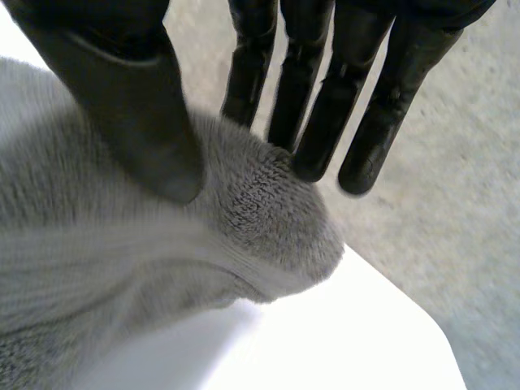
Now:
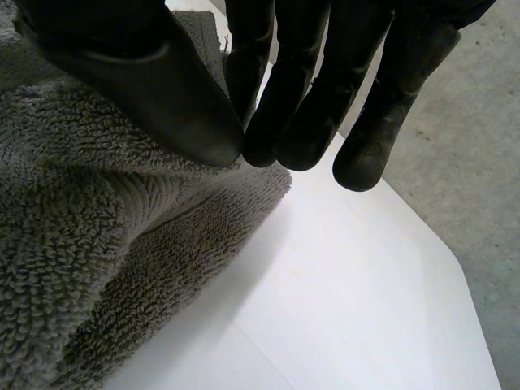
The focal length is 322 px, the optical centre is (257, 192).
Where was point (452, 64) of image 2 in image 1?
[402, 133]
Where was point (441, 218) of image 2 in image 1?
[417, 285]
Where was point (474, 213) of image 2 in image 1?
[449, 277]
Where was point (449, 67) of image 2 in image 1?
[401, 136]
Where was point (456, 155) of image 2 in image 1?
[421, 221]
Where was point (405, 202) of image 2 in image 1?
[379, 272]
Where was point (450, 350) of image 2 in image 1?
out of view
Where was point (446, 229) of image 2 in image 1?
[424, 296]
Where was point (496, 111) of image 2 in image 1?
[452, 176]
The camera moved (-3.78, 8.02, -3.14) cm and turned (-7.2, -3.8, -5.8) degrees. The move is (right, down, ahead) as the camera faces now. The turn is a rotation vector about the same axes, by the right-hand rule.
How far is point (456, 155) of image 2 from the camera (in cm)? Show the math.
Same point in image 1: (421, 221)
Lens distortion: small
Corrected for the turn = (421, 221) rotated by (7.2, 3.8, 5.8) degrees = (446, 199)
Disparity in y = 199 - 155 = 44 px
Pixels from centre = 199 - 192 = 7 px
Depth = (focal length * move down - pixels from centre * move ahead) / disparity = (322 * 8.02 - 7 * (-3.14)) / 44 = (2582.44 - (-21.98)) / 44 = 2604.42 / 44 = 59.2 cm
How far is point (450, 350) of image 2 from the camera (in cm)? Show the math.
Same point in image 1: out of view, so can't triangulate
Depth ~ 33.3 cm
